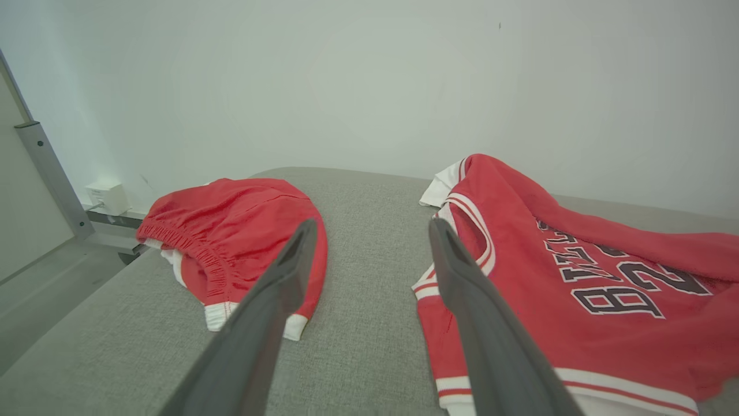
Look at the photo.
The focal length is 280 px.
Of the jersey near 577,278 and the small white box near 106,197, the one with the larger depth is the small white box.
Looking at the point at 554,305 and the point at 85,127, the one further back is the point at 85,127.
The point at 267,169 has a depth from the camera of 0.690 meters.
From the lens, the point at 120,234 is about 0.756 meters away.
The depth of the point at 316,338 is 0.211 meters.
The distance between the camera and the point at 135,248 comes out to 0.721 meters.
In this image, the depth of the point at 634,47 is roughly 0.460 meters.
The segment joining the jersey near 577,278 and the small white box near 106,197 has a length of 1.094 meters.
